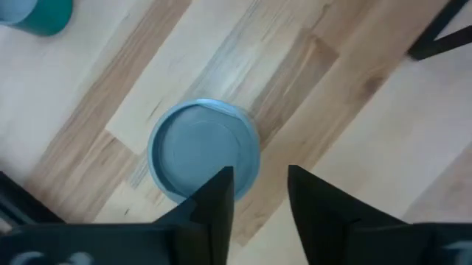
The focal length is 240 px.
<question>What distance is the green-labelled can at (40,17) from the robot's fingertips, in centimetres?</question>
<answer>23.5</answer>
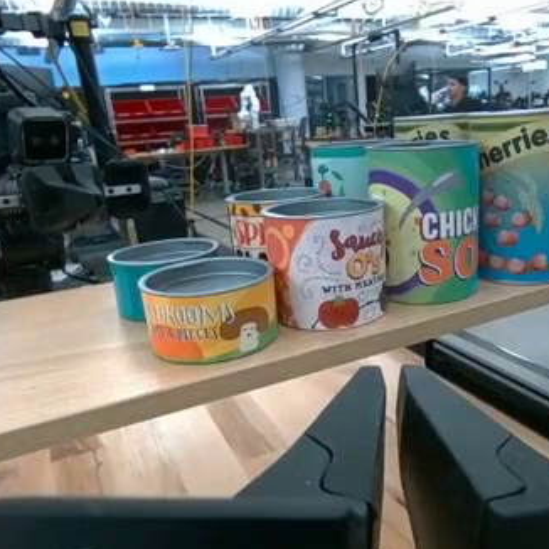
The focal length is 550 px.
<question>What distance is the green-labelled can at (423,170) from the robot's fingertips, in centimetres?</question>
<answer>20.0</answer>
